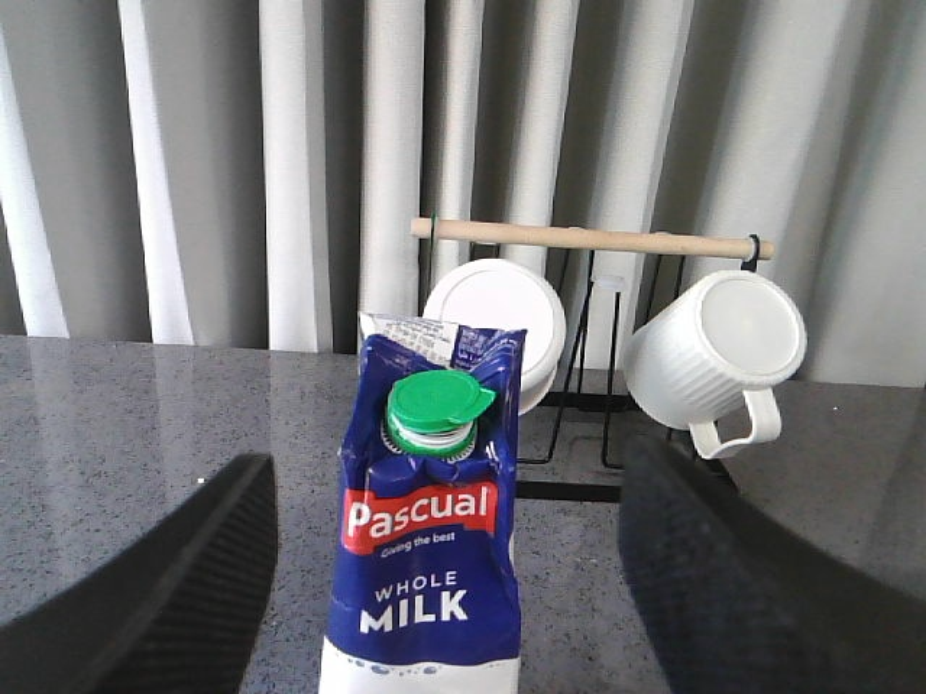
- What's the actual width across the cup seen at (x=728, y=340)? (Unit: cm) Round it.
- 11 cm
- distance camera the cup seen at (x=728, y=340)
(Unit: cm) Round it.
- 42 cm
